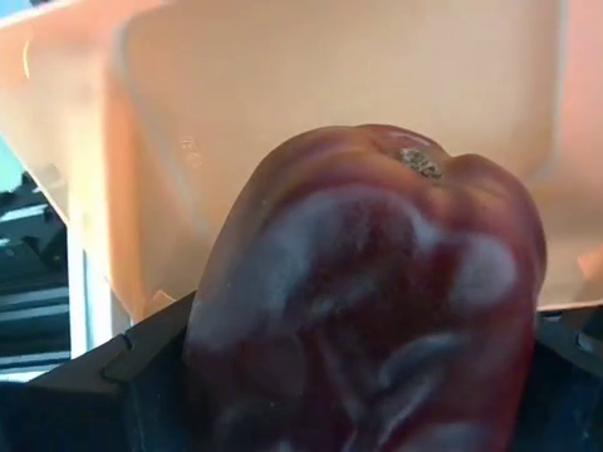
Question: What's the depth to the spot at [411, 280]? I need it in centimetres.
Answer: 6.3 centimeters

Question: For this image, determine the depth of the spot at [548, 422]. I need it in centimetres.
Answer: 6.8 centimeters

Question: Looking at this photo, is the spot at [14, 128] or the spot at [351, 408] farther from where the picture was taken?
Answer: The spot at [14, 128]

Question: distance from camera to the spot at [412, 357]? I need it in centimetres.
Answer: 6.3 centimeters

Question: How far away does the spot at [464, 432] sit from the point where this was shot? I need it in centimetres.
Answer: 6.4 centimeters

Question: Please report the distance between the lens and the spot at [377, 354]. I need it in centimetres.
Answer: 6.3 centimeters

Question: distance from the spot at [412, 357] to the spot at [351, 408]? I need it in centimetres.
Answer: 1.3 centimeters

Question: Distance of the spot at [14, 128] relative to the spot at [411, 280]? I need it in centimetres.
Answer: 12.0 centimeters

